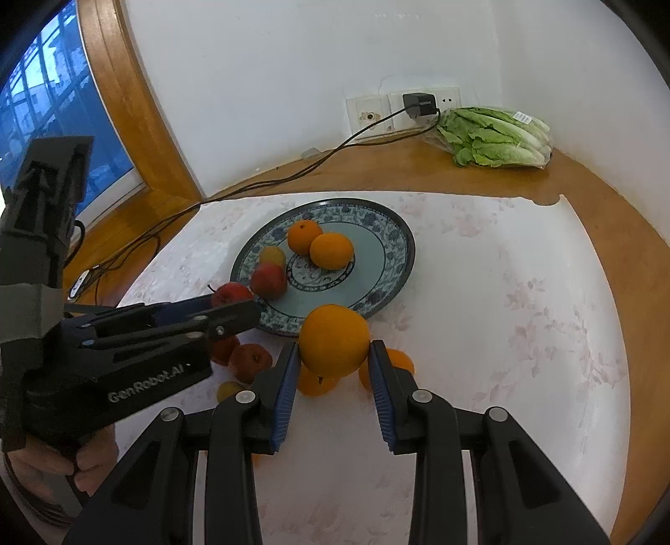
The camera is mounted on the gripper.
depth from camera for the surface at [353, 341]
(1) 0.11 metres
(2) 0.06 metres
(1)
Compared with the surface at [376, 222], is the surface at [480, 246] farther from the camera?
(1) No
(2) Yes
(1)
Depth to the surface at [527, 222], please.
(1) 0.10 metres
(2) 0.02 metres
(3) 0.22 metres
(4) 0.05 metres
(3)
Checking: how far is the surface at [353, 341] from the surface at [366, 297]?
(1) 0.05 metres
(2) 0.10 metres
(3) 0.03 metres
(2)
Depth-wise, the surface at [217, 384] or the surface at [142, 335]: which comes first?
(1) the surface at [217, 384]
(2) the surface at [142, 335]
(2)
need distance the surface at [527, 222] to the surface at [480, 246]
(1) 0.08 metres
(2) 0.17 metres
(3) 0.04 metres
(1)
